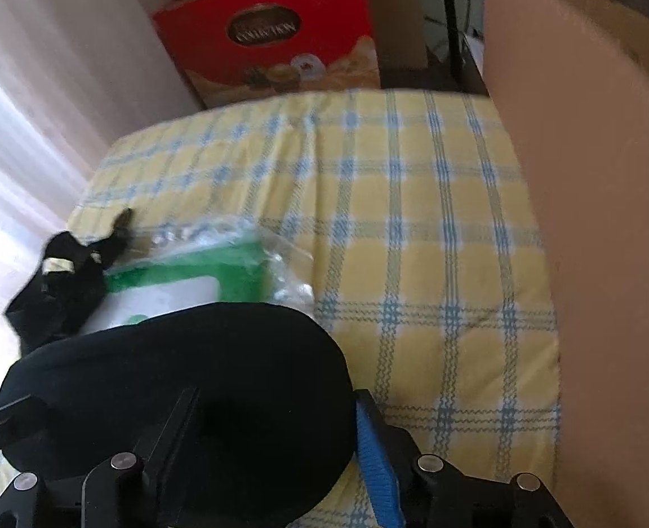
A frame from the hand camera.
Operator: Please report the distance between the lens and the spot at pixel (x=136, y=62). Measure in centimeters. Just the number.
Robot: 34.4
Operator: Estimate depth: the spot at pixel (x=528, y=223). Measure in centimeters. Just the number.
Robot: 17.3
Operator: Need the closer of the spot at pixel (x=178, y=57) and the spot at pixel (x=472, y=146) to the camera.
Robot: spot at pixel (x=472, y=146)
Operator: how far between the spot at pixel (x=95, y=166) and the spot at pixel (x=528, y=223)
Measure in centimeters. Just the number.
Robot: 39.7
Operator: How far is the spot at pixel (x=136, y=62) from the spot at pixel (x=472, y=146)? Measure in centimeters. Just the number.
Robot: 40.0
Operator: Which is farther from the spot the photo was taken from, the spot at pixel (x=95, y=166) or the spot at pixel (x=524, y=441)?
Robot: spot at pixel (x=95, y=166)
